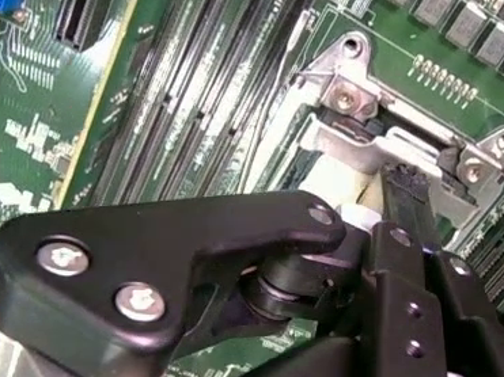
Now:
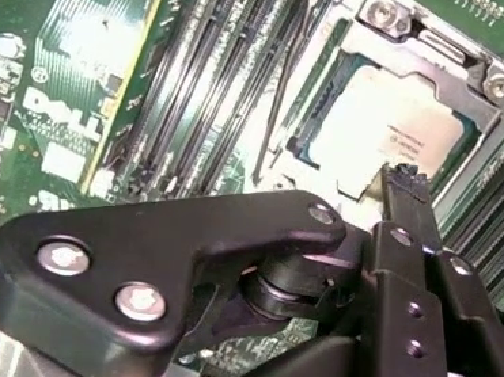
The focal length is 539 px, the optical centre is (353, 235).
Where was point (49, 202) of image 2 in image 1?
hidden
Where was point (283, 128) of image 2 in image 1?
hidden
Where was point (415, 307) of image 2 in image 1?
on the gripper
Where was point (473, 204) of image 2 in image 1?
hidden
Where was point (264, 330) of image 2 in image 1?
on the gripper
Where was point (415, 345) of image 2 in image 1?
on the gripper
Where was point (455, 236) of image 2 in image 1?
hidden
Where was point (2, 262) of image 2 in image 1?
on the gripper
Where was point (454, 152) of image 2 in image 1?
hidden
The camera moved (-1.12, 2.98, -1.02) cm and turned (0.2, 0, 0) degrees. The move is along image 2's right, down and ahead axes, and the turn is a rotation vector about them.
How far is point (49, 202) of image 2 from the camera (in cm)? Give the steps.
In image 1: hidden, so can't triangulate
Depth ≈ 20.2 cm
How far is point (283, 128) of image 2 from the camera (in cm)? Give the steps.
In image 1: hidden, so can't triangulate
Depth ≈ 18.5 cm
